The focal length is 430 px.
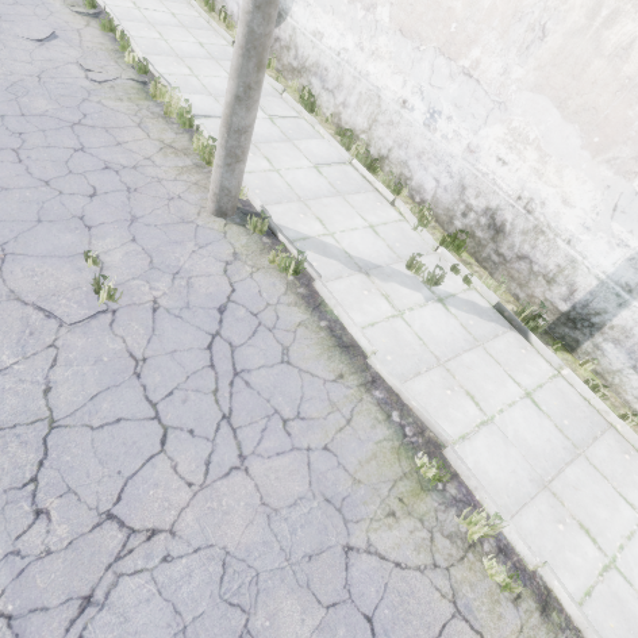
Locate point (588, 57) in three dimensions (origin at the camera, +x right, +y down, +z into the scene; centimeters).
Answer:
(394, -384, 646)

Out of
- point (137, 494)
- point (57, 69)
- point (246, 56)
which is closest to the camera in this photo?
point (137, 494)

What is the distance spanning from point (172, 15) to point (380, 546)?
1468 cm

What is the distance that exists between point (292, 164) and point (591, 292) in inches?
236

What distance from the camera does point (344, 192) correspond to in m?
8.91

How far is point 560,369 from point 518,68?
16.5 feet

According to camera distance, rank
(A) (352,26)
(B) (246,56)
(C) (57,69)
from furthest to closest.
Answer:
(A) (352,26), (C) (57,69), (B) (246,56)

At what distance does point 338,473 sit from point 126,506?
2.22 metres

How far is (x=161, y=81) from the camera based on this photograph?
30.9ft

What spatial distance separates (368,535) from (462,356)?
3.30m

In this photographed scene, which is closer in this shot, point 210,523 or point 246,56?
point 210,523

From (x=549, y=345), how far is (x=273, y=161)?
6.27 meters

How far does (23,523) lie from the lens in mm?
3660

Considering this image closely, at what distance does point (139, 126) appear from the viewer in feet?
26.7

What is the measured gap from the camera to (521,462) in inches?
229

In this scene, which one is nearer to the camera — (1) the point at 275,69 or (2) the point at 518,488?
(2) the point at 518,488

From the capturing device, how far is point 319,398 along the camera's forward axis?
5488mm

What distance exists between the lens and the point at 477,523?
4.91 meters

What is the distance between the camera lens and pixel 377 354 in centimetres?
629

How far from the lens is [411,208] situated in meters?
9.12

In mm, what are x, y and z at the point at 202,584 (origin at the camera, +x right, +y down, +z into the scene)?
(-1041, 2341, 3831)

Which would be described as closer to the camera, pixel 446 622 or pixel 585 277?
pixel 446 622

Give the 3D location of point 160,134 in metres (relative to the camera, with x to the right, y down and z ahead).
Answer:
(-3.10, -3.59, 8.17)
